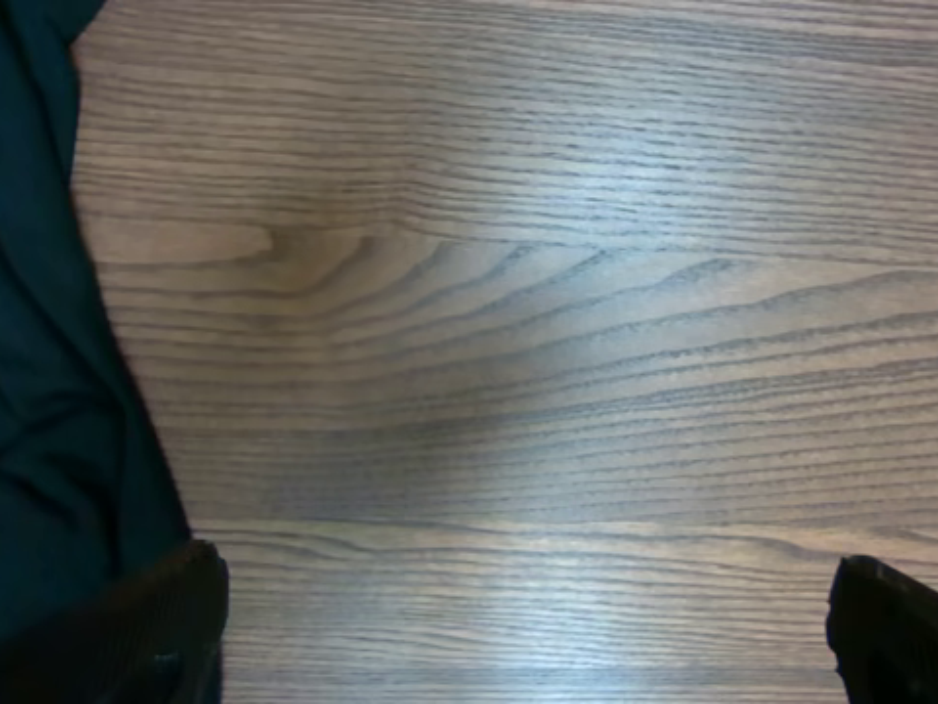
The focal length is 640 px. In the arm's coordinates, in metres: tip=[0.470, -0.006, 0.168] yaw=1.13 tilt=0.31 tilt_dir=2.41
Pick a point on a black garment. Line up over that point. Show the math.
Black garment: at (42, 499)
Where the gripper would land: (492, 368)
Error right in the image ≈ -0.178 m
Error up in the image ≈ -0.050 m
Image right, in the arm's axes = (cos(yaw), sin(yaw)) = (cos(1.13), sin(1.13)) = (0.427, 0.904)
Image up, in the arm's axes = (-sin(yaw), cos(yaw)) = (-0.904, 0.427)
Move = error right × image right + error up × image up = -0.178 × (0.427, 0.904) + (-0.050) × (-0.904, 0.427) = (-0.031, -0.182) m
Goal = tip + move = (0.470, -0.006) + (-0.031, -0.182) = (0.439, -0.188) m
Distance to move = √((-0.031)² + (-0.182)²) = 0.185 m
Lined up before the move (within 0.02 m)? 0.185 ≥ 0.02, so no
